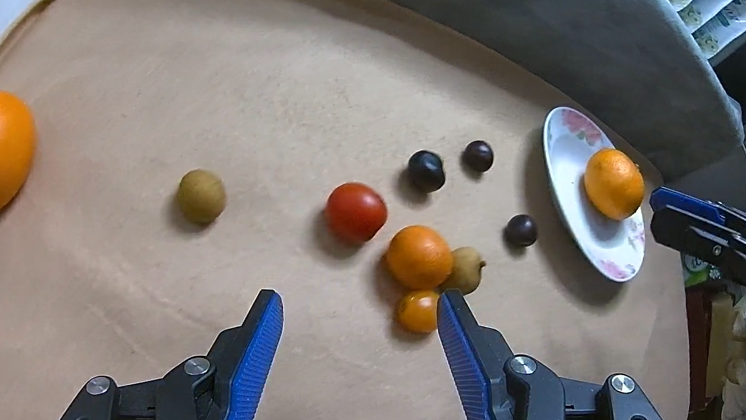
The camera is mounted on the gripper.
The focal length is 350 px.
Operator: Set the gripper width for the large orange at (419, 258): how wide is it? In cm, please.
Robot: 3.6
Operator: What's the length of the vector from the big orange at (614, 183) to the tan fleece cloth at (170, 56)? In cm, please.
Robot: 37.5
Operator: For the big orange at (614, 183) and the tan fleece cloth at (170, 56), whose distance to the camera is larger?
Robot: big orange
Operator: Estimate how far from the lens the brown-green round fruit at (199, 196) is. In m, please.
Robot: 0.161
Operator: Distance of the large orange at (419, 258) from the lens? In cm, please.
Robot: 18.1
